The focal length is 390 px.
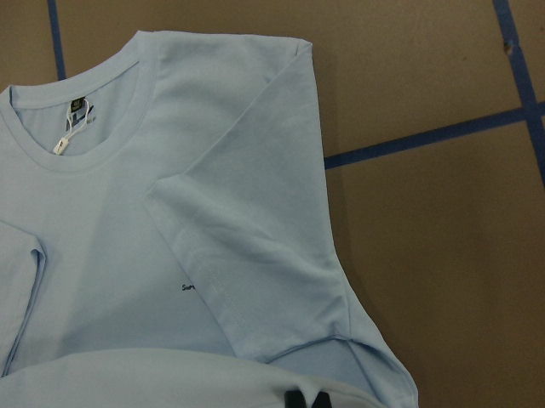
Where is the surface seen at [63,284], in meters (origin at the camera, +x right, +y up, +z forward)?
(-0.202, -0.079, 0.378)

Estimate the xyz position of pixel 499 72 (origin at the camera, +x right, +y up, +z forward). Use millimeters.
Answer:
(169, 97, 293)

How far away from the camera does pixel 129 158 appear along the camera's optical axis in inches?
14.59

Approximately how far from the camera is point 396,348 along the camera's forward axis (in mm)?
298

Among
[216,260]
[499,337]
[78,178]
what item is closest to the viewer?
[499,337]

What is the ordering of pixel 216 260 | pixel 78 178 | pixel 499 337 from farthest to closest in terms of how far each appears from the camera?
pixel 78 178 → pixel 216 260 → pixel 499 337

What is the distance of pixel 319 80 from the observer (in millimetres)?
331

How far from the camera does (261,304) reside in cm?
32.7

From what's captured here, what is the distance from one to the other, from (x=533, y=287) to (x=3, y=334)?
1.565 feet

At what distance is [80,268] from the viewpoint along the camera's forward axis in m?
0.374

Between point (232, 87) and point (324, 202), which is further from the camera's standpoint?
point (232, 87)

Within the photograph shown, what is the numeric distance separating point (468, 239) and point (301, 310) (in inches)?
5.43

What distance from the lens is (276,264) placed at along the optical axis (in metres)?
0.326

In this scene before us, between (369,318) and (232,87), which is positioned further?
(232,87)

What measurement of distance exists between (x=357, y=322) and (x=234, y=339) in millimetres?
103

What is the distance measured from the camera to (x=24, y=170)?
0.403 m

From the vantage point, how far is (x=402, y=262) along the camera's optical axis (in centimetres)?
30.2

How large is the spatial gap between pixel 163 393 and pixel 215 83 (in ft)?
0.812

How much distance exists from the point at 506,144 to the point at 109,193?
339 mm

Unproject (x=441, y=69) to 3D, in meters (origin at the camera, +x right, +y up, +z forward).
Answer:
(0.130, 0.104, 0.305)

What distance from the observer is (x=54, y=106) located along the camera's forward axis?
1.315 ft

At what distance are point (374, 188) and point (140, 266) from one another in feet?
0.711
